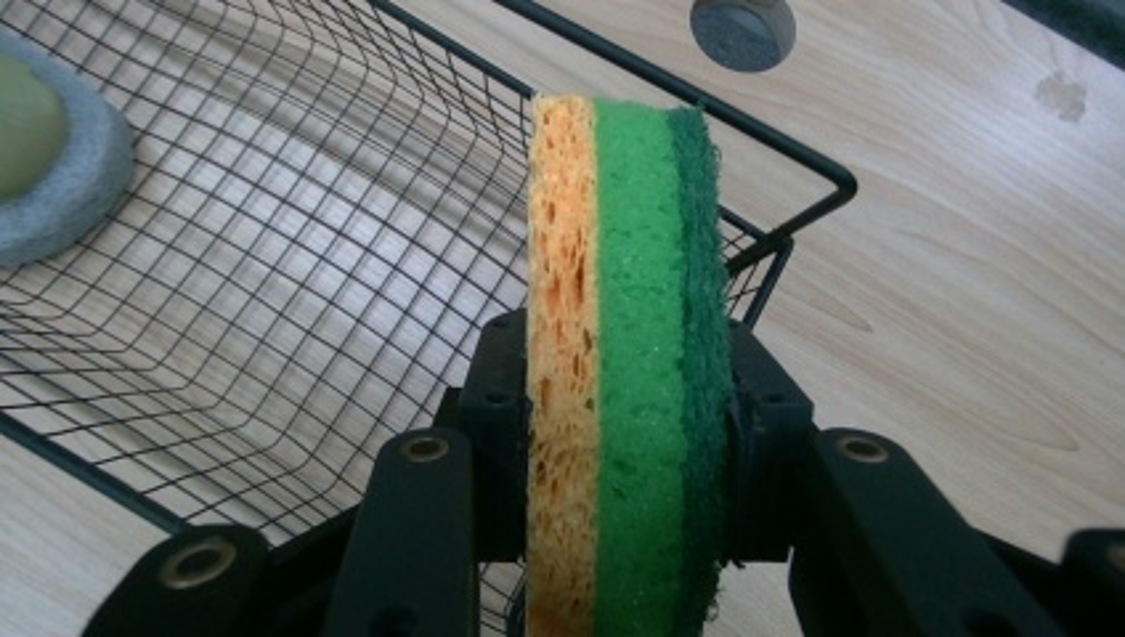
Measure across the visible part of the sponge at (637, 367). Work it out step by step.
True span: about 2.6 cm
Edge pixels: (529, 367), (728, 367)
Span in pixels = 728 - 529 = 199 px
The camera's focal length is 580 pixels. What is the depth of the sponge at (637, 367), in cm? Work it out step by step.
Depth = focal length * true span / span in pixels = 580 * 2.6 / 199 = 7.6 cm
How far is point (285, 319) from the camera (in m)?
0.220
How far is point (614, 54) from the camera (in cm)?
11.9
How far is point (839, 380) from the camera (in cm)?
23.5
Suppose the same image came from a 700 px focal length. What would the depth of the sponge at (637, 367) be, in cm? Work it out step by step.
Depth = focal length * true span / span in pixels = 700 * 2.6 / 199 = 9.1 cm
